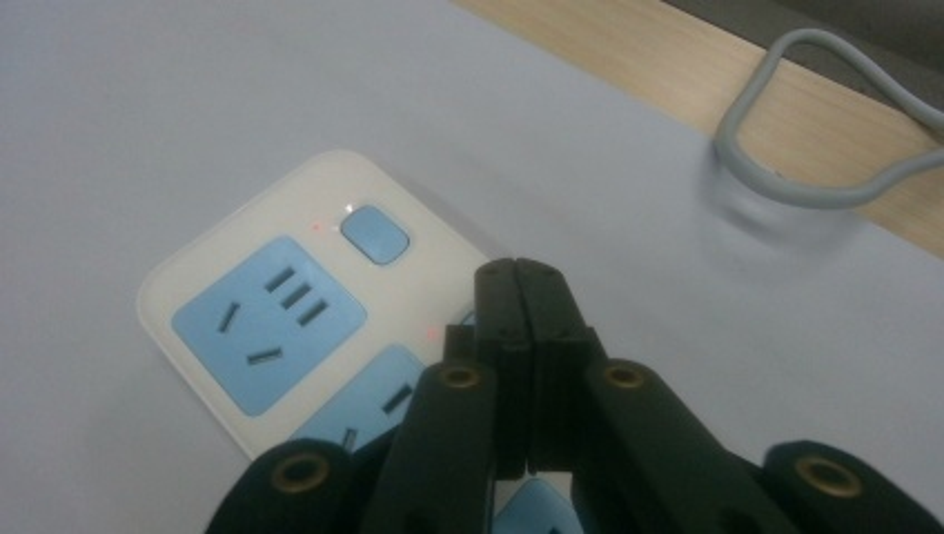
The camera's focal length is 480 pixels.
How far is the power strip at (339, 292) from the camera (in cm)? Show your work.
Real span ~ 6.9 cm
Opposite edges: (205, 403), (434, 215)
Span in the image = sqrt((434 - 205)**2 + (403 - 215)**2) = 296 px
Distance from the camera = focal length * real span / span in the image = 480 * 6.9 / 296 = 11.2 cm
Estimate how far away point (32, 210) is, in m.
0.157
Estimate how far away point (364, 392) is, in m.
0.107
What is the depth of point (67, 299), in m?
0.143
